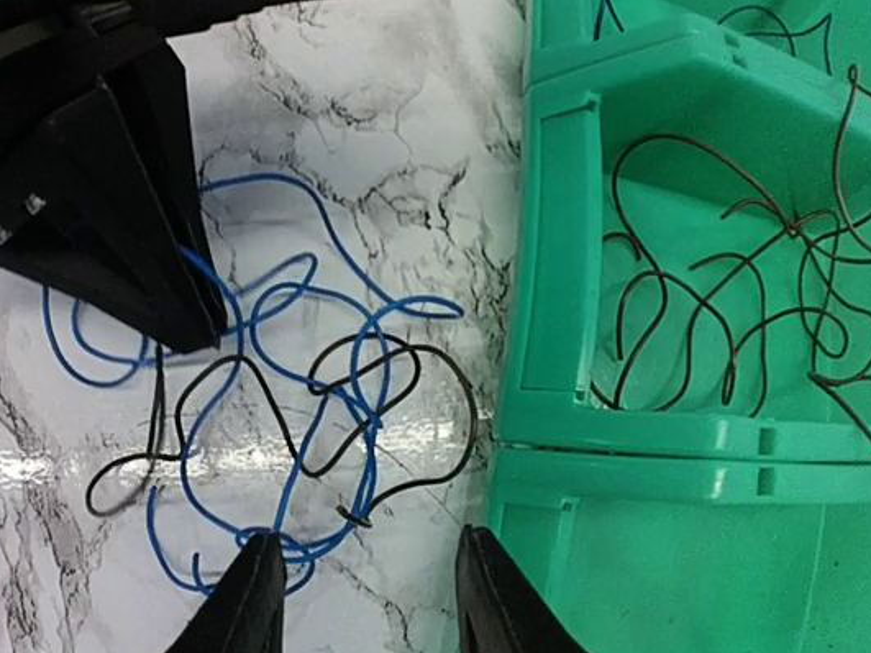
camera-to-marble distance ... 219 mm.
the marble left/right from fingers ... 7 mm right.
